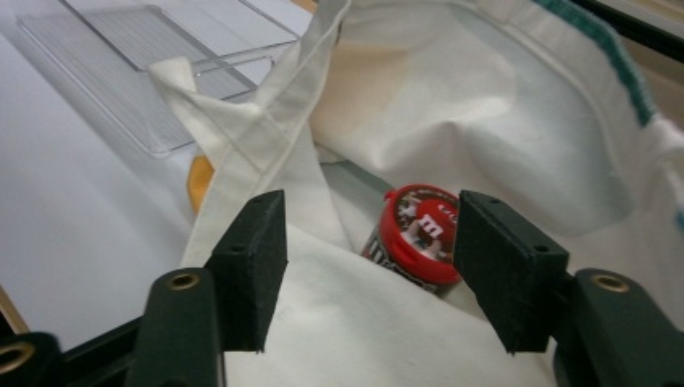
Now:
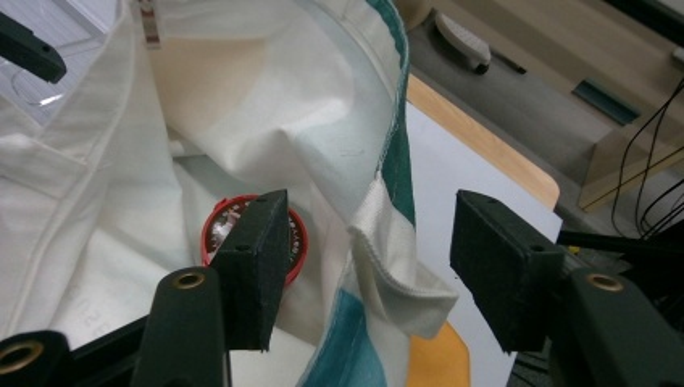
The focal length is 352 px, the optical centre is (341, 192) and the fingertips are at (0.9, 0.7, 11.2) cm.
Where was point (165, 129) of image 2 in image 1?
[310, 133]
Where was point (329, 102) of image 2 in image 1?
[486, 100]
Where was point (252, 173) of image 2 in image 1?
[401, 170]
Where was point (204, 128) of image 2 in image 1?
[347, 131]
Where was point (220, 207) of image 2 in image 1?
[395, 194]
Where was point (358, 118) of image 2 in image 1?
[525, 111]
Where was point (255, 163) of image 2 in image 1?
[407, 160]
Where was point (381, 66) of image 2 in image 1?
[556, 59]
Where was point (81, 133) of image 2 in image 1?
[291, 109]
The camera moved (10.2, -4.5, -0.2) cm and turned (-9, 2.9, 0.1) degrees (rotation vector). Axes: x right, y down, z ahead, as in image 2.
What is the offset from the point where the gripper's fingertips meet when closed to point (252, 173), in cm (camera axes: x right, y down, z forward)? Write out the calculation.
Match in image 1: (401, 170)
Lens distortion: small
With the camera's turn undone = (401, 170) rotated by (9, -2.9, -0.1) degrees = (384, 114)
Shift in x = 384 - 252 = 132 px
Pixels from centre = 384 - 341 = 43 px
Depth = (focal length · move right - pixels from centre · move ahead) / shift = (352 · 10.2 - 43 · (-0.2)) / 132 = (3590.4 - (-8.6)) / 132 = 3599 / 132 = 27.3 cm
Right of the camera = (x - centre x) · depth / focal length = (252 - 341) · 27.3 / 352 = -6.9 cm
Down from the camera = (y - centre y) · depth / focal length = (173 - 192) · 27.3 / 352 = -1.5 cm
From the fingertips = (right, down, depth) - fingertips = (-6.9, -1.5, 27.3) - (0.9, 0.7, 11.2) = (-7.8, -2.2, 16.1) cm
Is that point where the fingertips would close? no
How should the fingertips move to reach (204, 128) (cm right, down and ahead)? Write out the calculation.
Match in image 1: (347, 131)
Lens distortion: small
With the camera's turn undone = (347, 131) rotated by (9, -2.9, -0.1) degrees = (329, 72)
Shift in x = 329 - 204 = 125 px
Pixels from centre = 329 - 341 = -12 px
Depth = (focal length · move right - pixels from centre · move ahead) / shift = (352 · 10.2 - (-12) · (-0.2)) / 125 = (3590.4 - 2.4) / 125 = 3588 / 125 = 28.7 cm
Right of the camera ≈ -11.3 cm
Down from the camera ≈ -5.3 cm
From the fingertips = (right, down, depth) - fingertips = (-11.3, -5.3, 28.7) - (0.9, 0.7, 11.2) = (-12.2, -6.0, 17.5) cm
Is that point where the fingertips would close? no
